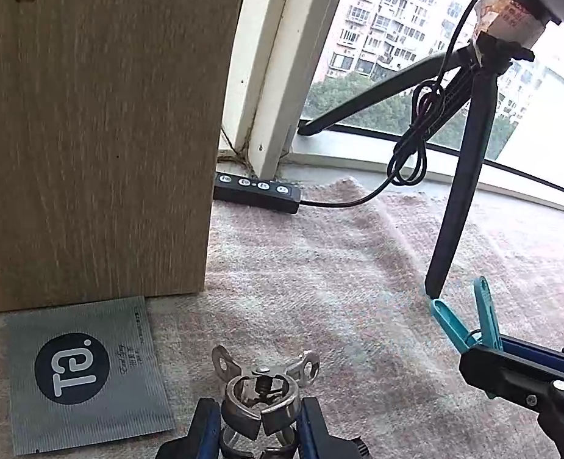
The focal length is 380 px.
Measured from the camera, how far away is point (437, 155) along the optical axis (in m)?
0.44

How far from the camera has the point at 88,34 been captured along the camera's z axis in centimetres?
13.4

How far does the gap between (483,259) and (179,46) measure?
32.8cm

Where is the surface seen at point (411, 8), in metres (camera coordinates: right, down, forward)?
(0.131, -0.231, 0.318)

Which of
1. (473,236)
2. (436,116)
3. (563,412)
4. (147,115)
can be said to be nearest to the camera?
(563,412)

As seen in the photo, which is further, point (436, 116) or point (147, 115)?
point (436, 116)

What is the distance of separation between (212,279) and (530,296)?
1.041ft

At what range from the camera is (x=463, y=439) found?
18.5cm

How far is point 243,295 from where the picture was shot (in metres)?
0.22

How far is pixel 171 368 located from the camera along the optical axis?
174 millimetres

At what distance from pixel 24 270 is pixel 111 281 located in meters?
0.05

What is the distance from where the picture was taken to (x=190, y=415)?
0.16m

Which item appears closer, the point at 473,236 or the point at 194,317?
the point at 194,317

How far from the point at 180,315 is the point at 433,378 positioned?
0.539ft

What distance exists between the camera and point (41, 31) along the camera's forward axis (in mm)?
124

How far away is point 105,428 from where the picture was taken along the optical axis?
0.14 meters

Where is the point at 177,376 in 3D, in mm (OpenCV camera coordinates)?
(-53, 72, 172)

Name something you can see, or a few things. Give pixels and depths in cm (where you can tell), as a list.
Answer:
- grey sachet [83, 373]: 15.8 cm
- metal clip [261, 407]
- checked cloth [356, 287]: 25.4 cm
